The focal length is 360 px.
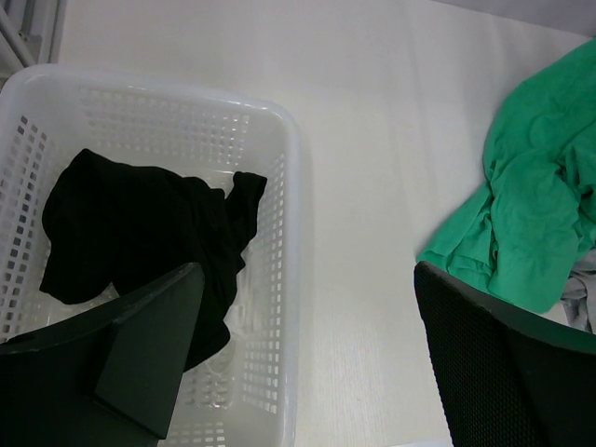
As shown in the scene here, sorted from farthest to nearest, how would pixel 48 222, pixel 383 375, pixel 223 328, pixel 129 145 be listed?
pixel 383 375
pixel 129 145
pixel 48 222
pixel 223 328

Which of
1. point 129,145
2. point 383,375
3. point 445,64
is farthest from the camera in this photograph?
point 445,64

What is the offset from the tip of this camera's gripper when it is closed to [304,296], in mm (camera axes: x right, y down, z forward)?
(1, 67, 285)

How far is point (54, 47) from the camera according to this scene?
0.436 m

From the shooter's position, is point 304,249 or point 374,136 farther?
point 374,136

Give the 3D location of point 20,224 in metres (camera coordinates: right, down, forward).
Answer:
(-0.252, 0.001, 0.320)

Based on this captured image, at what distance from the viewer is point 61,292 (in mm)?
323

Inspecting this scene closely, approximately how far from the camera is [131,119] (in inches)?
14.62

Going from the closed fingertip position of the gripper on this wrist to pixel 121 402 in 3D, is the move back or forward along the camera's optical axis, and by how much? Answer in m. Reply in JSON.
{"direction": "back", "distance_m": 0.062}

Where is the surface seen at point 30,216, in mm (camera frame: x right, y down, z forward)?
(-251, -7, 332)

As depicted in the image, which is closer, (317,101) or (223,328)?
(223,328)

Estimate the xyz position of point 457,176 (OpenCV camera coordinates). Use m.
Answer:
(0.237, -0.073, 0.553)

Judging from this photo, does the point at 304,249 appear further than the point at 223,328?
Yes

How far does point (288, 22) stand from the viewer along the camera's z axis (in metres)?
0.553

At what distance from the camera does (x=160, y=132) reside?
1.275ft

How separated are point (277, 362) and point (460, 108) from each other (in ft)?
1.667

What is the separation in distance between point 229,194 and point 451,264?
30.9 centimetres

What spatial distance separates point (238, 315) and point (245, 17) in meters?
0.436

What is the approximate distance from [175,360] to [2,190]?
280mm

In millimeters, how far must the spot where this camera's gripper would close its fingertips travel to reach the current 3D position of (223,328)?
180

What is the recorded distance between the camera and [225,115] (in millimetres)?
377

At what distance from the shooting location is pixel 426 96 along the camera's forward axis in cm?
58.5

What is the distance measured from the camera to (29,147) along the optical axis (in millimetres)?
328

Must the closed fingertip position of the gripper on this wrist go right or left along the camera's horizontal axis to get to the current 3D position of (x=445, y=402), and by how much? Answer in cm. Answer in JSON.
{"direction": "right", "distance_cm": 4.5}

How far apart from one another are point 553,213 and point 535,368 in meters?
0.552

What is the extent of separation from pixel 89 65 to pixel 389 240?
17.41 inches

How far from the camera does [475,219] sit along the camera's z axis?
0.516m
